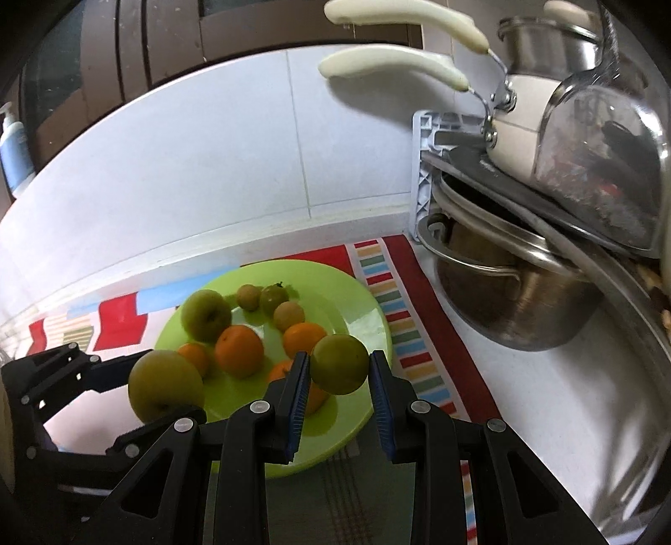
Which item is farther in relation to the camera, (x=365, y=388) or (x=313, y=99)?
(x=313, y=99)

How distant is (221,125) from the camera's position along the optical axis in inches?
7.95

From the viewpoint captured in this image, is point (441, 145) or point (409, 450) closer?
point (409, 450)

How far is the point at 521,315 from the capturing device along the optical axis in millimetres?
167

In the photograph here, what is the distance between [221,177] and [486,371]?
0.32 metres

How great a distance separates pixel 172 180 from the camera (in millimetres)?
222

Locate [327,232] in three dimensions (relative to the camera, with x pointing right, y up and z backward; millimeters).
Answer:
(-14, 64, -296)

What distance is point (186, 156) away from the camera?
21.1 cm

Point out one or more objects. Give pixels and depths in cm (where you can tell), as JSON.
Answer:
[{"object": "green apple", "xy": [206, 315], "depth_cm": 20.0}, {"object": "steel pot", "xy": [516, 302], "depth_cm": 16.4}, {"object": "small green plum", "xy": [339, 364], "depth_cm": 10.9}, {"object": "lime green plate", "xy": [360, 318], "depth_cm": 21.7}, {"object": "blue soap bottle", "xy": [15, 154]}]

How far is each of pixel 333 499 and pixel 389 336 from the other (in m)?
0.13

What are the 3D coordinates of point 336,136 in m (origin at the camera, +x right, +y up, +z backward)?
(-0.003, 0.161, -0.240)

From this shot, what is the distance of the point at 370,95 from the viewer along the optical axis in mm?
214

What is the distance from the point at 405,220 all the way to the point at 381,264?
0.245 feet

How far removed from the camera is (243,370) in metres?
0.18

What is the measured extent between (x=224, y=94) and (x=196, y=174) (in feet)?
0.30

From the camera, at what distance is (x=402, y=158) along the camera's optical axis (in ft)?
0.89

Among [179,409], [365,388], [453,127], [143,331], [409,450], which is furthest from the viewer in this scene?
[143,331]

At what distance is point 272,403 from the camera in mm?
81
